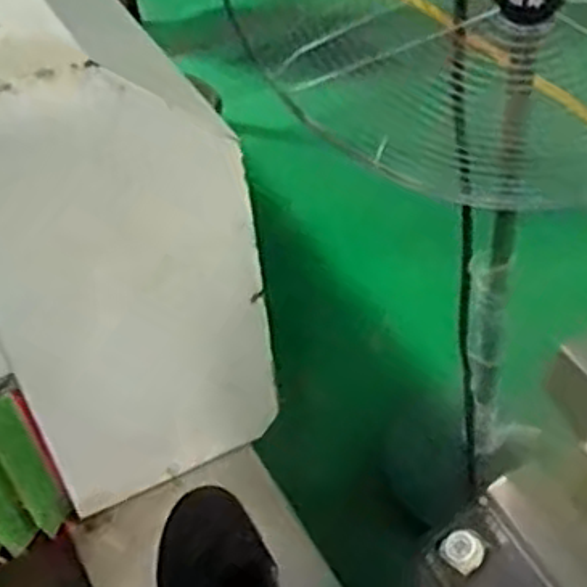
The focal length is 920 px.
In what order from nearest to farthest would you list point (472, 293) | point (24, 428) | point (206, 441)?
point (24, 428)
point (206, 441)
point (472, 293)

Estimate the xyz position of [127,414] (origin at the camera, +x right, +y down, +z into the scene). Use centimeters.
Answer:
(-17.6, 12.9, 99.3)

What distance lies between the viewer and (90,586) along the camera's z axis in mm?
1022

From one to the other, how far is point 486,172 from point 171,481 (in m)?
0.693

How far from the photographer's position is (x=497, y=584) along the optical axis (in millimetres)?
821

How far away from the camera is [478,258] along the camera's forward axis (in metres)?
1.529

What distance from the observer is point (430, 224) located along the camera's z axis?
7.794 ft

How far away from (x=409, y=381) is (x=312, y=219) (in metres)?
0.796

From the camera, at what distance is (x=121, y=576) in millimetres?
1035

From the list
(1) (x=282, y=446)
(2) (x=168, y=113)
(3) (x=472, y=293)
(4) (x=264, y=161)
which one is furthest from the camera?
(4) (x=264, y=161)

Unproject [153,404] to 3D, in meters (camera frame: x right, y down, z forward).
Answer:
(-0.151, 0.120, 1.003)

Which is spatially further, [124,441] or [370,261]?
[370,261]

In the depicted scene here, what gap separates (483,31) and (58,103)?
691mm

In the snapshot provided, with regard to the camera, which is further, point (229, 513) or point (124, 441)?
point (124, 441)

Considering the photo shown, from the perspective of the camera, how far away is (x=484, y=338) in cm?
164.9

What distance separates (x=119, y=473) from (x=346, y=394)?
802mm

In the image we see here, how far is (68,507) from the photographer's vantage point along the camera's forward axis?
40.08 inches

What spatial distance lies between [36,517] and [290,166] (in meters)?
1.543

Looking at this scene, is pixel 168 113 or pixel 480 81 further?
pixel 480 81

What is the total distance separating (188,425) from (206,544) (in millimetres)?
187

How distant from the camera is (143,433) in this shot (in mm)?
1018

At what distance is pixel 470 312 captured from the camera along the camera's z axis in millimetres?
1621

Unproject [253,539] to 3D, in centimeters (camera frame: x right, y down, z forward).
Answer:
(-3.8, 23.4, 86.8)
